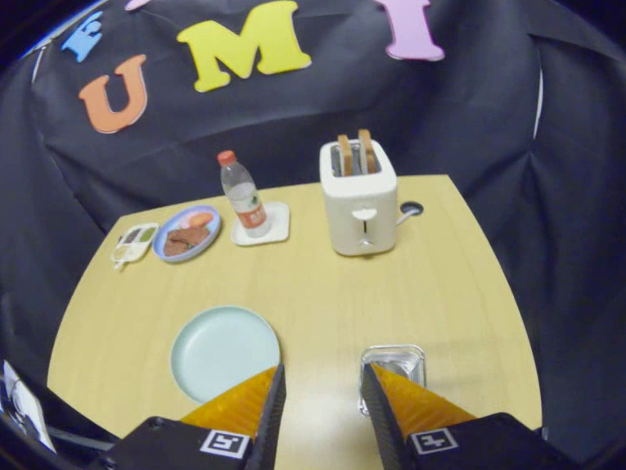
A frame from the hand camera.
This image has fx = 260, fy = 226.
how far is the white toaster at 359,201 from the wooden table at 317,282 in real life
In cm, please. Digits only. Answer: 18.7
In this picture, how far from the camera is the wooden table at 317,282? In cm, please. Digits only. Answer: 48.0
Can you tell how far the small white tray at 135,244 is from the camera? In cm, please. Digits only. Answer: 61.1
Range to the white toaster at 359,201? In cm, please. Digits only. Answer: 39.5
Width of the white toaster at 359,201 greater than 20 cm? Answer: No
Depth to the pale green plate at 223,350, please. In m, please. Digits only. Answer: 0.398
